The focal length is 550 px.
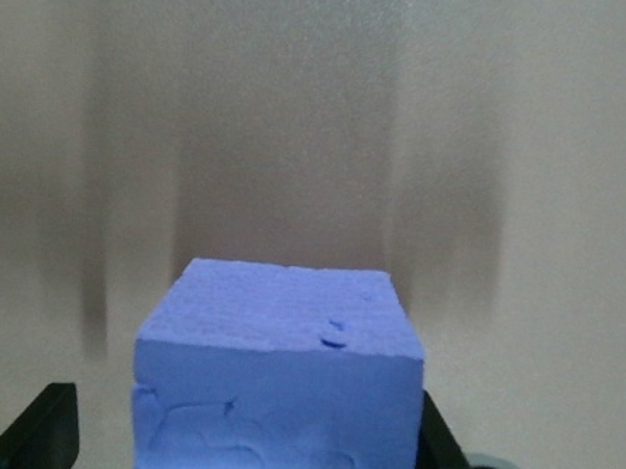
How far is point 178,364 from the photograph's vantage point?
0.110 metres

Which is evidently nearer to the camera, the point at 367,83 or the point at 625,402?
the point at 367,83

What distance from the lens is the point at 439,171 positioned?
0.535ft

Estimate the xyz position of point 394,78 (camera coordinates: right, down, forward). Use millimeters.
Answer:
(23, -45, 157)

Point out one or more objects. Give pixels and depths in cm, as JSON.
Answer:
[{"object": "purple block", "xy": [272, 407], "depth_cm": 11.2}]

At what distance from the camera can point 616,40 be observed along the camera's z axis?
0.157 meters

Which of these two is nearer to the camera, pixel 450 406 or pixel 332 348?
pixel 332 348

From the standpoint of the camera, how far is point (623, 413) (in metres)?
0.180

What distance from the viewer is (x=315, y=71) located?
156mm

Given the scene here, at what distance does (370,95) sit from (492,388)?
0.324 ft

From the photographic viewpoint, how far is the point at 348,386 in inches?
4.37

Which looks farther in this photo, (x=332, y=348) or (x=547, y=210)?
(x=547, y=210)

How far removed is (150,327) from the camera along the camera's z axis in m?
0.113

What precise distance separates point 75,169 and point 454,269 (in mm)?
119

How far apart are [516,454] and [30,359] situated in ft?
0.524

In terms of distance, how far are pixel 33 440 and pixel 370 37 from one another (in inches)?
5.30

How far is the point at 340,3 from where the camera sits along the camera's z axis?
153 mm

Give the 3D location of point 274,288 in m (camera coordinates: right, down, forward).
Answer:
(-0.011, 0.014, 0.146)
